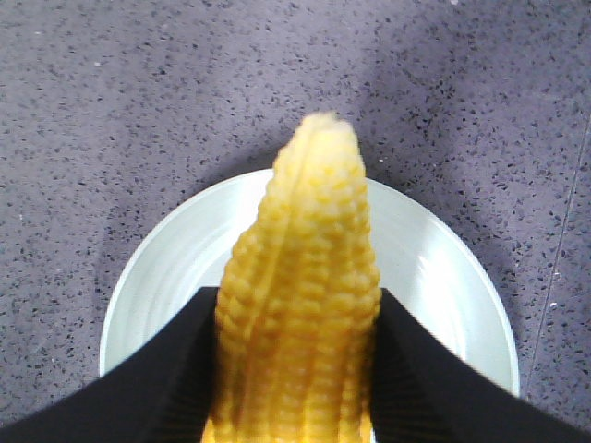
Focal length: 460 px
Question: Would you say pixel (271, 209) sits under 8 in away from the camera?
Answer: Yes.

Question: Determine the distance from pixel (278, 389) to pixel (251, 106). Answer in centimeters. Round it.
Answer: 17 cm.

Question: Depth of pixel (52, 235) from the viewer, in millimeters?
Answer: 249 mm.

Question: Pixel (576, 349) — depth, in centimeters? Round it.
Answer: 22 cm.

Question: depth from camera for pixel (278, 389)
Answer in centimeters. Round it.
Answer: 9 cm.

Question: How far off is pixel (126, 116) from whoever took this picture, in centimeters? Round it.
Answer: 25 cm.

